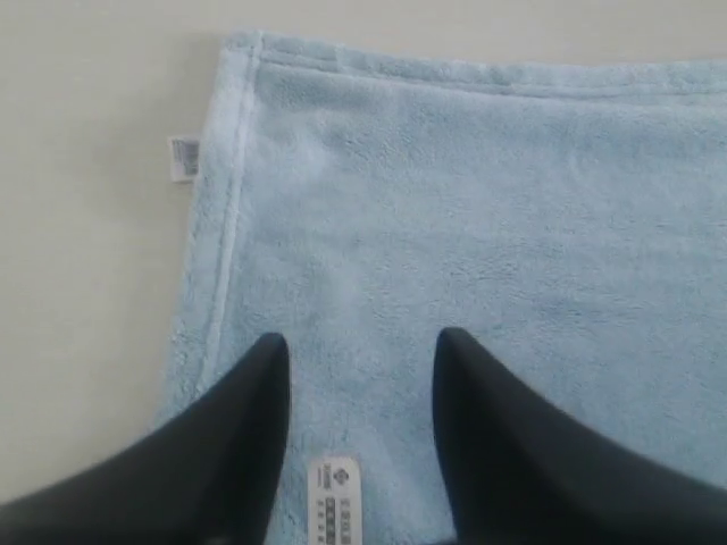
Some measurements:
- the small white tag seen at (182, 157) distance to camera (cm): 30
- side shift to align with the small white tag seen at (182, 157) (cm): 10 left
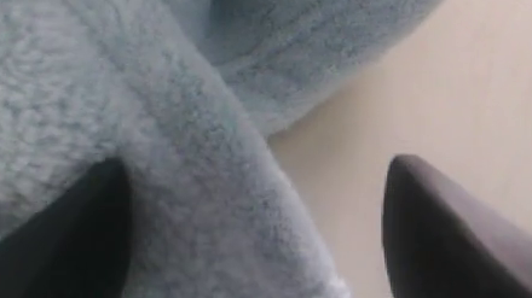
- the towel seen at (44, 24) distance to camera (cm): 11
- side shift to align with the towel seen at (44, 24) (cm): 4 left
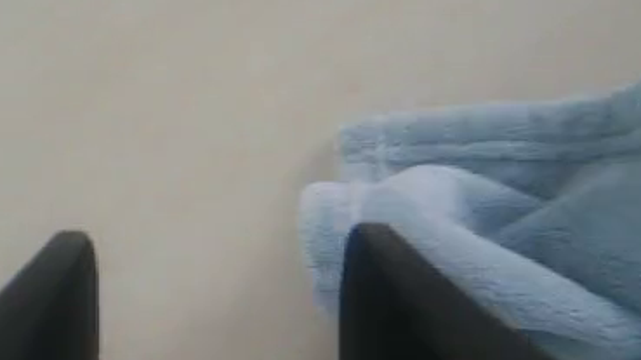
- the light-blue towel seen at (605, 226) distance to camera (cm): 26
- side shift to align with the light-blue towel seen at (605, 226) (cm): 12 right
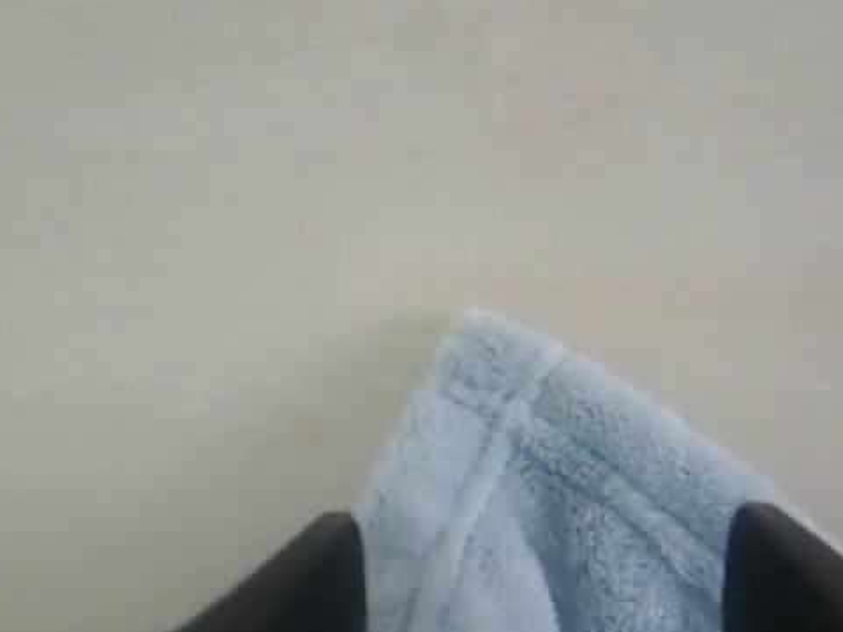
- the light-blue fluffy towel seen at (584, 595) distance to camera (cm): 15
